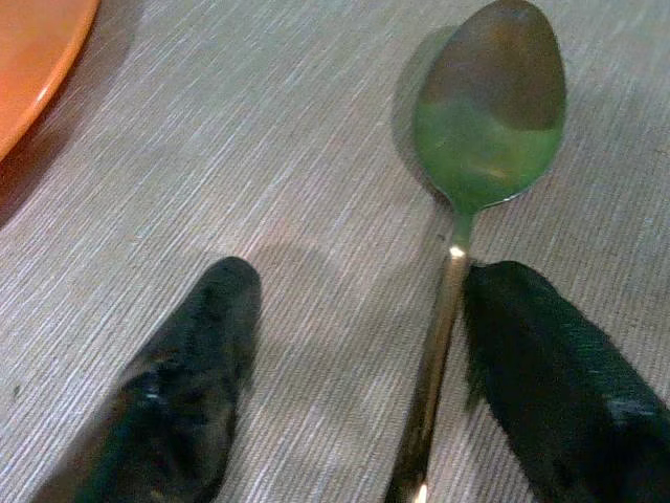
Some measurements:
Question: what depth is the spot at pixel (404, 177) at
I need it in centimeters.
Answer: That's 11.6cm.

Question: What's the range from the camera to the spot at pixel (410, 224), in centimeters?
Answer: The depth is 10.9cm.

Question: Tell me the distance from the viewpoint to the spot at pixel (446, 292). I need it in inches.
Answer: That's 3.9in.

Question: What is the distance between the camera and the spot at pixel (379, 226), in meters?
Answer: 0.110m or so.

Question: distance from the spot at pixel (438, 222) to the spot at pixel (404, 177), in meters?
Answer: My estimate is 0.016m.

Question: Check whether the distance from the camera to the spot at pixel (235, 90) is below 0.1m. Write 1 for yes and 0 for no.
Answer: 0

